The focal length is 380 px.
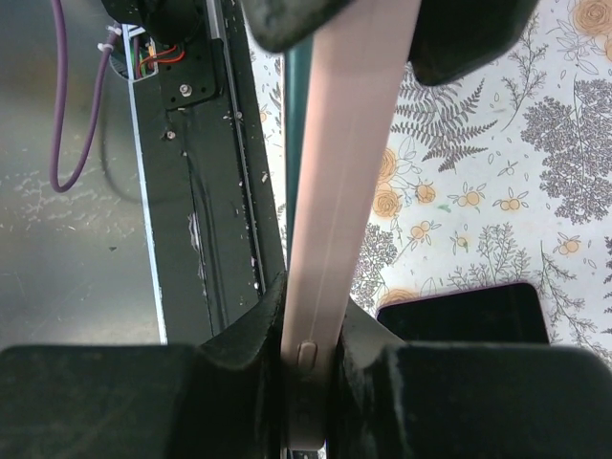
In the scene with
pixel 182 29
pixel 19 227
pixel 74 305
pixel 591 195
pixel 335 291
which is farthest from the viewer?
pixel 19 227

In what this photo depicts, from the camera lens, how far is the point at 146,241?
441mm

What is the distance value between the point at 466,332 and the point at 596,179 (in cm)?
18.0

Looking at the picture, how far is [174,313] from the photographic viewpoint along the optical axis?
42.5cm

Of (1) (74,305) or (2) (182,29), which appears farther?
(1) (74,305)

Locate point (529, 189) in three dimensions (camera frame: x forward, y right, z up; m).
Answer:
(0.345, 0.204, 0.041)

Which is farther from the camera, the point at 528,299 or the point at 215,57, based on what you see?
the point at 215,57

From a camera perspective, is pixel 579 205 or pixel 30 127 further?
pixel 30 127

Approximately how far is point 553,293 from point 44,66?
66.0cm

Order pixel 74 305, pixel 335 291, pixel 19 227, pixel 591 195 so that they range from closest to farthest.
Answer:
pixel 335 291, pixel 591 195, pixel 74 305, pixel 19 227

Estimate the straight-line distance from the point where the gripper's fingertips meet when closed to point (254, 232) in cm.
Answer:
27.0

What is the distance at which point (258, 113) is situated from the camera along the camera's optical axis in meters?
0.419

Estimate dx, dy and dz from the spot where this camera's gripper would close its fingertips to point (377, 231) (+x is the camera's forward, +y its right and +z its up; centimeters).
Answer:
(22.8, 7.0, 2.1)

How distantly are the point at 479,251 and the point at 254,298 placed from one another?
232 mm

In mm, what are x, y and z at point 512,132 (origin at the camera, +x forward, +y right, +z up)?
(351, 191, 96)

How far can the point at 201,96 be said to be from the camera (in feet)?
1.401

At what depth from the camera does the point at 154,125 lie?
446 mm

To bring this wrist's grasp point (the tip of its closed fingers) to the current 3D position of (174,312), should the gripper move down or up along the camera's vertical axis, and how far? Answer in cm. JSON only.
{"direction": "down", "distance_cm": 7.0}

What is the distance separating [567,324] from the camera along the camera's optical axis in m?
0.331

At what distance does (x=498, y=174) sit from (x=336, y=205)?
13.51 inches

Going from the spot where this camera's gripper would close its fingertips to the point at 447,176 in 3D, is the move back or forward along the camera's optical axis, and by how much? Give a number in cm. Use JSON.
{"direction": "forward", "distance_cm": 21.5}

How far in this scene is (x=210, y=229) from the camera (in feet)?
1.383

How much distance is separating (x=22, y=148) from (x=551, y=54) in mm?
633

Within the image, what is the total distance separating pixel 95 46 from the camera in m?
0.478

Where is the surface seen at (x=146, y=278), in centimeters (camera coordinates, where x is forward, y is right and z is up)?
(43.8, -19.1, -5.3)

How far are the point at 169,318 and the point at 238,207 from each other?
151 millimetres

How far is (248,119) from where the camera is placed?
0.423m
